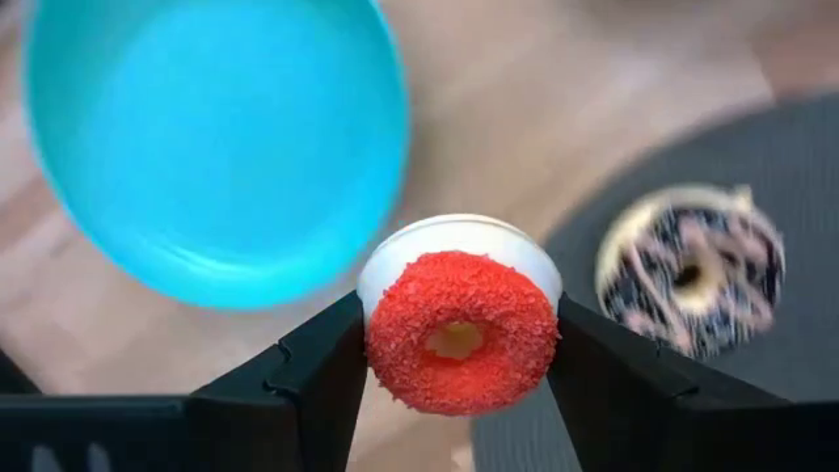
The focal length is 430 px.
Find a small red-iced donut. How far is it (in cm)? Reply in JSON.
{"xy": [458, 333], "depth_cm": 8.8}
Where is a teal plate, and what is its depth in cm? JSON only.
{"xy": [215, 144], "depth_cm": 22.9}
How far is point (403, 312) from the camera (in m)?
0.083
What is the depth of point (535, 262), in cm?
8.9
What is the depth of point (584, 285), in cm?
23.0
